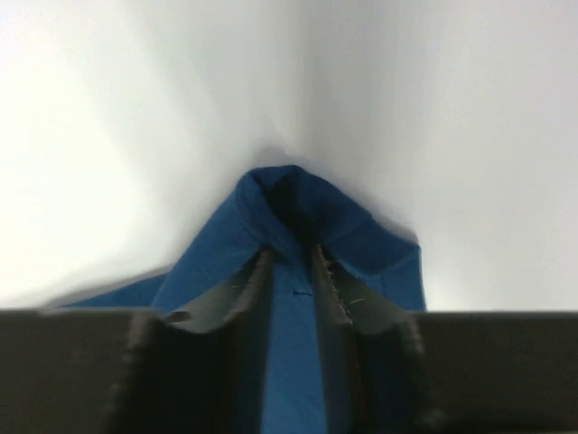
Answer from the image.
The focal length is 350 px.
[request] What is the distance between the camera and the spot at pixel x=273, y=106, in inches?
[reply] It's about 5.8 in away.
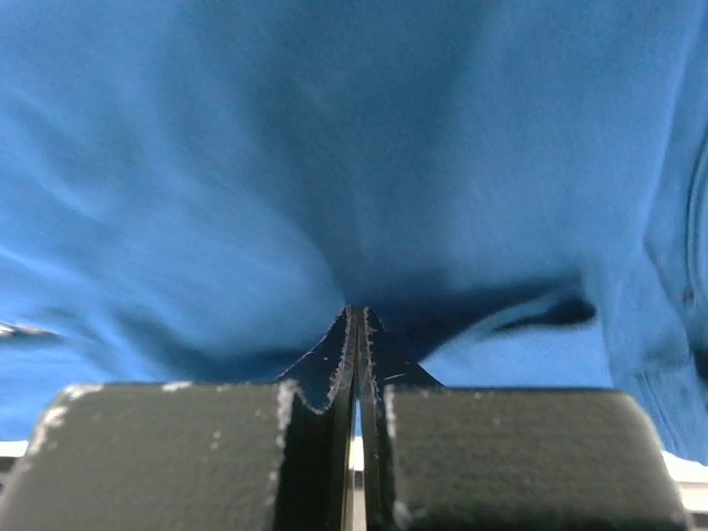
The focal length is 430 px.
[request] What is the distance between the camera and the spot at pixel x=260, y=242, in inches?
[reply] It's about 6.5 in away.
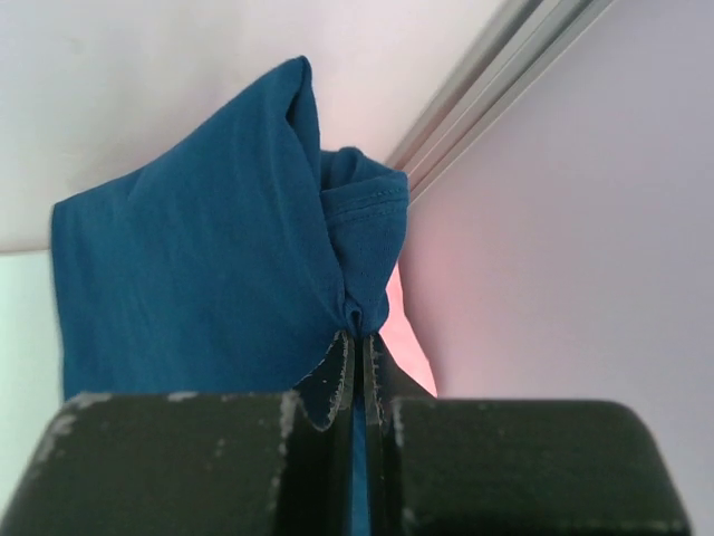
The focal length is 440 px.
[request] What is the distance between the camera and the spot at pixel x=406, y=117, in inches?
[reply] It's about 12.5 in away.
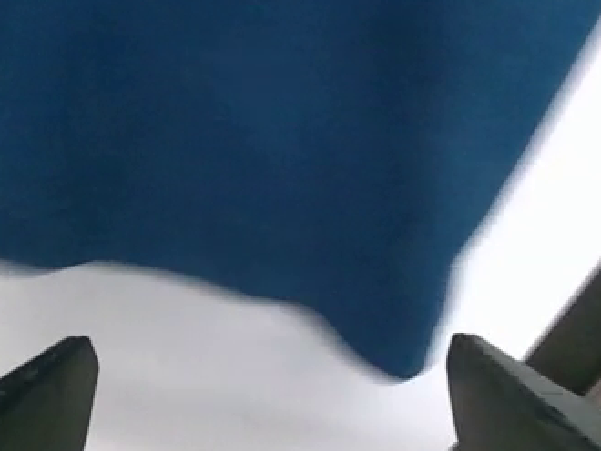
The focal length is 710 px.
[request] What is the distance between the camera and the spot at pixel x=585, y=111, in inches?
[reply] It's about 6.2 in away.
